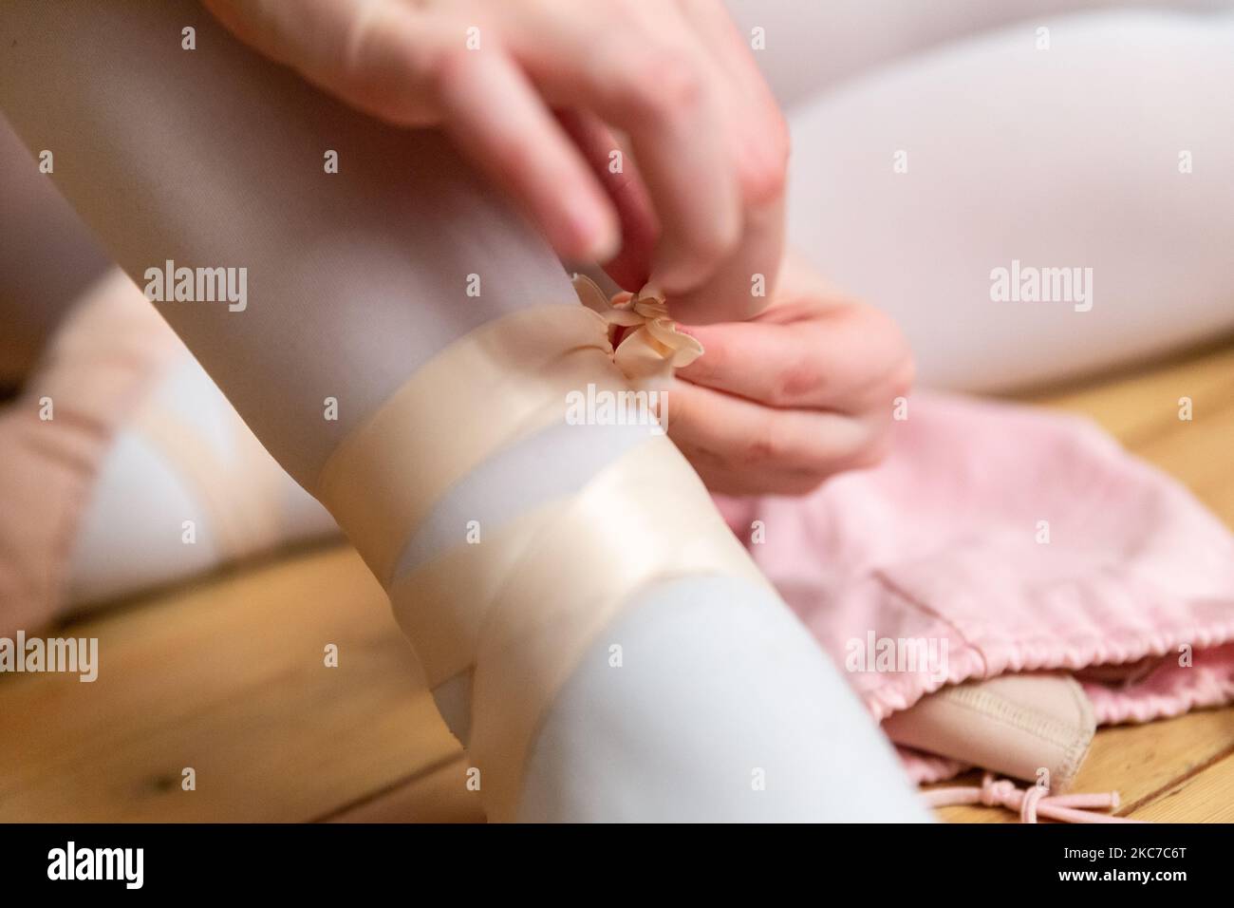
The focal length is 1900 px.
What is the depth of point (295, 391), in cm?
40.6
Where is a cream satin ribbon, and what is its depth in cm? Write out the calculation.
Position in the image: (543, 549)
Edges: (492, 816), (580, 278)
Apparent size = sqrt((580 - 492)^2 + (816 - 278)^2) = 545 px
Physical size ≈ 11.4 cm
Distance = focal length * physical size / apparent size = 1900 * 11.4 / 545 = 39.7 cm
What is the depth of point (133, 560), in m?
0.68
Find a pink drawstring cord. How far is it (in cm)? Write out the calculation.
Position in the image: (1033, 802)
Edges: (926, 792), (1139, 822)
Apparent size = sqrt((1139 - 926)^2 + (822 - 792)^2) = 215 px
Physical size ≈ 5.6 cm
Distance = focal length * physical size / apparent size = 1900 * 5.6 / 215 = 49.5 cm
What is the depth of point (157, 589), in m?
0.69
